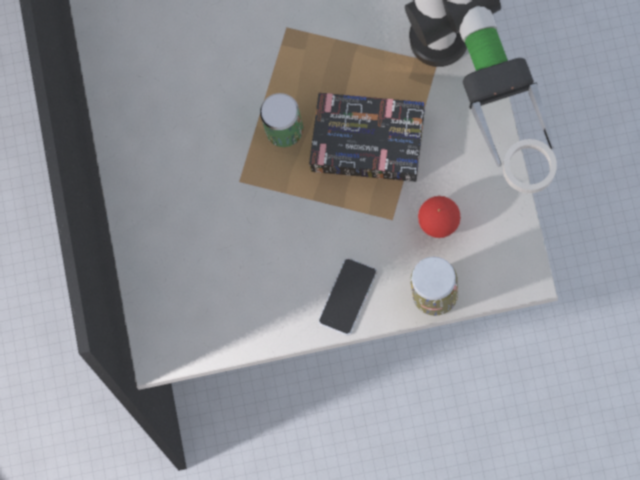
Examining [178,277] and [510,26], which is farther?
[510,26]

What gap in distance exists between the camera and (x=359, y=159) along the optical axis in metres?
3.896

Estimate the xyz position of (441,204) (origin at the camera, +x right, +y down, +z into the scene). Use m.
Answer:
(0.227, -0.066, 3.838)

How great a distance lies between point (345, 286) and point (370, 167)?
0.231 m

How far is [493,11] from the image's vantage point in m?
3.824

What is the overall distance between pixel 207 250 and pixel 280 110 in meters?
0.304

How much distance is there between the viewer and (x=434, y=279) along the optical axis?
12.291 ft

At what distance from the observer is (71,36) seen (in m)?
4.213

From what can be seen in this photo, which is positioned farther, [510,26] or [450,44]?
[510,26]

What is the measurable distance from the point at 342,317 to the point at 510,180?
415 millimetres

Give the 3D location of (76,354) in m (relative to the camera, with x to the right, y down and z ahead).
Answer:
(-0.563, 0.265, 4.746)

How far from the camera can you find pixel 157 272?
392.1 centimetres

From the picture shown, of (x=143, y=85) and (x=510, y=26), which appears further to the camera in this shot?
(x=510, y=26)

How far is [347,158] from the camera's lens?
3898 mm

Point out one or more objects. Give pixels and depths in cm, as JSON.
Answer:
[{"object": "jar", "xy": [434, 286], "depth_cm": 374.3}, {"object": "can", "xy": [281, 120], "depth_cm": 386.9}]

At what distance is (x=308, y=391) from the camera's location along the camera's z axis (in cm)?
467.8

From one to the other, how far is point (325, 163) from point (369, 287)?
0.251 meters

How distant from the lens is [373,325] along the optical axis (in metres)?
3.858
